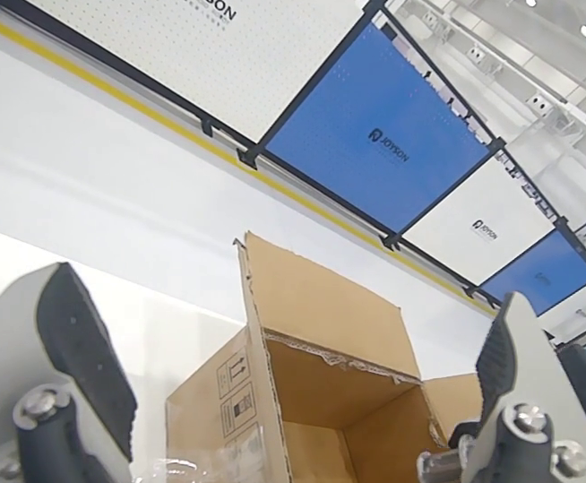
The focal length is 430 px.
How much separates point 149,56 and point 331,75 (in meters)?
0.99

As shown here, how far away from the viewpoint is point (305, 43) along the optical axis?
2.35m

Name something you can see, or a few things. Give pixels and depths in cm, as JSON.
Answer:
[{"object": "box", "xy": [230, 436], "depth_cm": 35.9}]

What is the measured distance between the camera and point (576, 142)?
6.15 meters

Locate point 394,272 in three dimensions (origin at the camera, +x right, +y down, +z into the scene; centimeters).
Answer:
(76.4, 23.6, 320.2)

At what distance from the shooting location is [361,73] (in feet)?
8.33

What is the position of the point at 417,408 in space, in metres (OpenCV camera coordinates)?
(0.170, 0.227, 0.567)

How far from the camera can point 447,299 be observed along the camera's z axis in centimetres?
368.4

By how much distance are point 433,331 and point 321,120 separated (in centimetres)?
162.9

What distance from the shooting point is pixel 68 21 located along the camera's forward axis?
202.5 centimetres

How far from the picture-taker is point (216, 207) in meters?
2.11

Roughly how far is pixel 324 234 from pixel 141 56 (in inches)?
56.90

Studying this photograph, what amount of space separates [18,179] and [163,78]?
3.808 ft

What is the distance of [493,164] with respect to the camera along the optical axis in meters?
3.26

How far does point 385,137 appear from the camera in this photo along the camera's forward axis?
2.88 meters

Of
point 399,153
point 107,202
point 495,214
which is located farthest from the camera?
point 495,214

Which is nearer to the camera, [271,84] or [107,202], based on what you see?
[107,202]

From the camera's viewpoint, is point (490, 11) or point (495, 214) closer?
point (495, 214)
